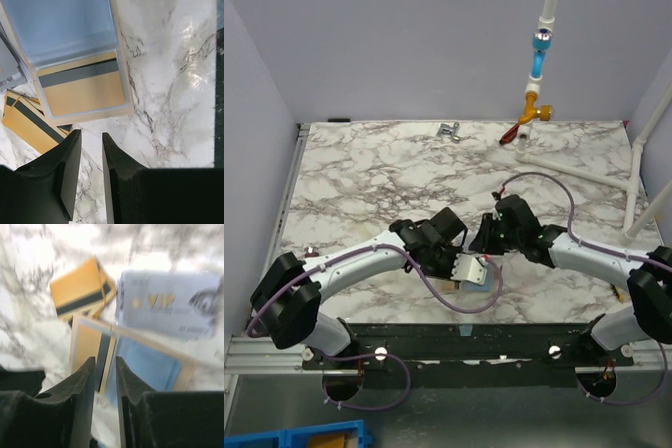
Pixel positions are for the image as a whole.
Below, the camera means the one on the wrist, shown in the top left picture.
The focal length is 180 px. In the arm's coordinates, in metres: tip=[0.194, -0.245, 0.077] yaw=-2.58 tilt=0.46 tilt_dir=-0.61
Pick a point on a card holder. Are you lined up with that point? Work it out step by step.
Card holder: pixel (96, 117)
Going straight down, the gripper lands at: (101, 109)
Offset right in the picture ≈ -0.006 m
Offset up in the picture ≈ -0.014 m
Picture right, in the arm's axes = (cos(yaw), sin(yaw)) = (cos(-2.58), sin(-2.58)) = (-0.846, -0.533)
Picture up, in the arm's axes = (-sin(yaw), cos(yaw)) = (0.533, -0.846)
Move = offset right × picture right + offset up × picture up = -0.006 × (-0.846, -0.533) + (-0.014) × (0.533, -0.846) = (-0.002, 0.015) m
Goal = tip + move = (0.194, -0.245) + (-0.002, 0.015) = (0.192, -0.230) m
Distance to move = √((-0.002)² + 0.015²) = 0.015 m
Lined up (within 0.02 m)? 0.015 < 0.02, so yes
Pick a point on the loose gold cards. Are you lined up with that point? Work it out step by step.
Loose gold cards: pixel (31, 123)
Going straight down, the gripper lands at: (101, 109)
Offset right in the picture ≈ -0.090 m
Offset up in the picture ≈ -0.030 m
Picture right, in the arm's axes = (cos(yaw), sin(yaw)) = (cos(-2.58), sin(-2.58)) = (-0.846, -0.533)
Picture up, in the arm's axes = (-sin(yaw), cos(yaw)) = (0.533, -0.846)
Move = offset right × picture right + offset up × picture up = -0.090 × (-0.846, -0.533) + (-0.030) × (0.533, -0.846) = (0.060, 0.073) m
Goal = tip + move = (0.194, -0.245) + (0.060, 0.073) = (0.254, -0.172) m
Distance to move = √(0.060² + 0.073²) = 0.094 m
Lined up (within 0.02 m)? 0.094 ≥ 0.02, so no
